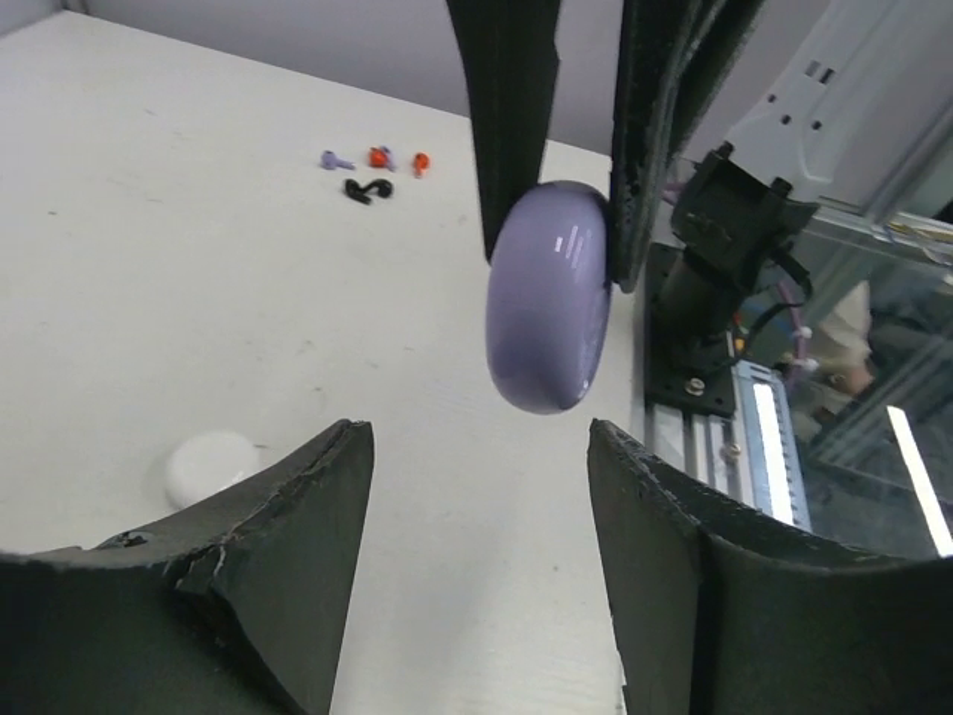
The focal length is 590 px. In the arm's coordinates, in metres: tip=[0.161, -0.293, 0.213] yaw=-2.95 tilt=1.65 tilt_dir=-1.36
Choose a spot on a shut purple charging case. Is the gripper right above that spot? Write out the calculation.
Shut purple charging case: pixel (550, 298)
Where the gripper would land: (477, 434)
Gap right in the image ≈ 0.005 m
Gap up in the image ≈ -0.009 m (measured parallel to the ground, though from here the point appears above the landing spot)
Image right, in the arm's axes = (cos(yaw), sin(yaw)) = (cos(-2.95), sin(-2.95)) = (-0.982, -0.190)
Image up, in the arm's axes = (-sin(yaw), cos(yaw)) = (0.190, -0.982)
Move = gap right * image right + gap up * image up = 0.005 * (-0.982, -0.190) + (-0.009) * (0.190, -0.982) = (-0.007, 0.008) m
Target = tip + move = (0.161, -0.293) + (-0.007, 0.008) = (0.154, -0.285) m
Distance to move = sqrt((-0.007)^2 + 0.008^2) = 0.011 m
Lined up (within 0.02 m)? 0.011 < 0.02, so yes
